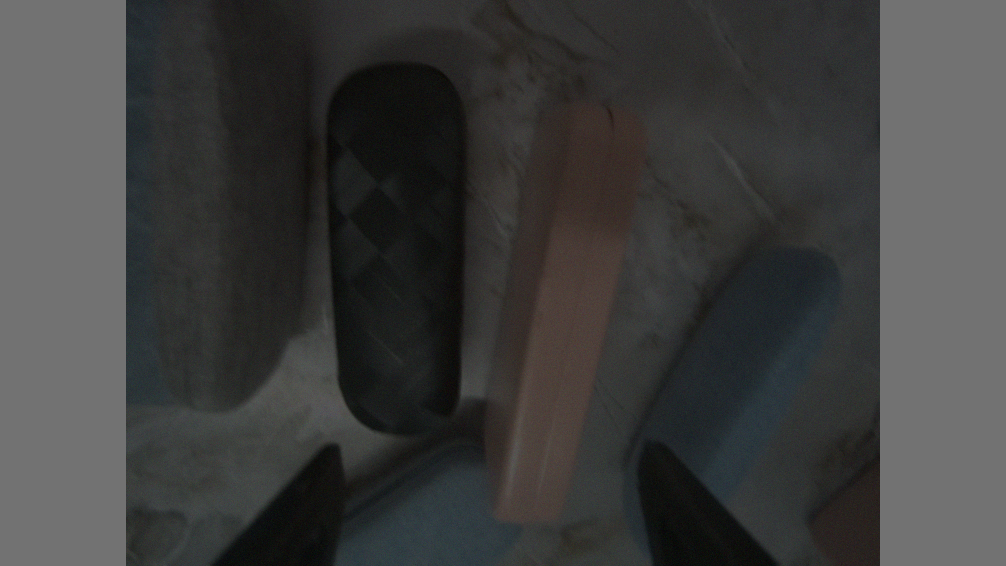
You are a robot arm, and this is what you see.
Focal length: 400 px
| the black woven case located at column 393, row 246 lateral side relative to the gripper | Left. |
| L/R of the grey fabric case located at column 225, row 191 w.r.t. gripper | Left. |
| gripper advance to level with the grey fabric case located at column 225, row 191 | 6.8 centimetres. |
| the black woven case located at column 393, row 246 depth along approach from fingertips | 8.7 centimetres. |
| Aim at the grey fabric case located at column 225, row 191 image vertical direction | Up. |
